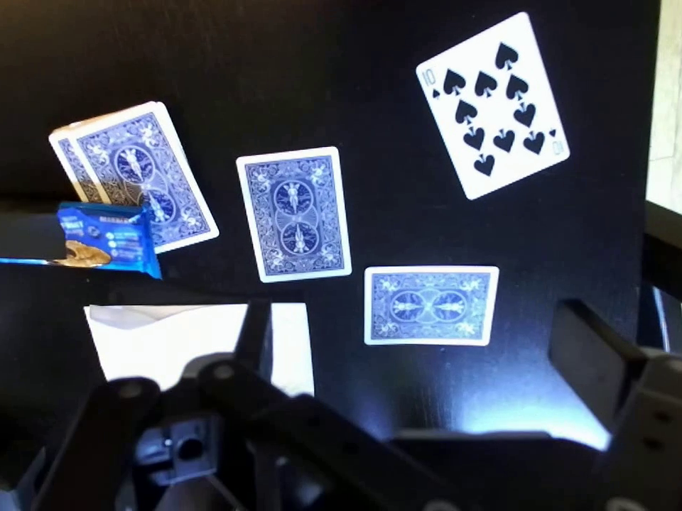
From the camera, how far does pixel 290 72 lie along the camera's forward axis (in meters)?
0.305

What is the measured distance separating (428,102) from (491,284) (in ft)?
0.437

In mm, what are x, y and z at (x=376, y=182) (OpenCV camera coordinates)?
(23, -46, 334)

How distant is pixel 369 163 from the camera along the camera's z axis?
0.328 meters

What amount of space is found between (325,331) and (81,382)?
20.7 centimetres

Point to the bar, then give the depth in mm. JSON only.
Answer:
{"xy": [108, 233], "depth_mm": 331}

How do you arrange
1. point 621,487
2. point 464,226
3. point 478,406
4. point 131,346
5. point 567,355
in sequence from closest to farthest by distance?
1. point 621,487
2. point 567,355
3. point 464,226
4. point 131,346
5. point 478,406

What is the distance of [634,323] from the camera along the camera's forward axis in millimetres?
370

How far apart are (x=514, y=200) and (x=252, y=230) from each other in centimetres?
17.1

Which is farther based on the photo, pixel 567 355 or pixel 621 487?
pixel 567 355

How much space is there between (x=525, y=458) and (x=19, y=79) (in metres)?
0.345

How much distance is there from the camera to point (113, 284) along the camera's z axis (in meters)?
0.373

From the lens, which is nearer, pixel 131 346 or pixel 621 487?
pixel 621 487

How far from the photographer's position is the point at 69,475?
0.084m

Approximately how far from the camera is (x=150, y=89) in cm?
31.0

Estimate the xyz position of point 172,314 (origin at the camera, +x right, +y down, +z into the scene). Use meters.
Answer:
(-0.122, 0.043, 0.373)

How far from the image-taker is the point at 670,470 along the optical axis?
8.0cm

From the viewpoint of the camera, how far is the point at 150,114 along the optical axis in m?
0.307
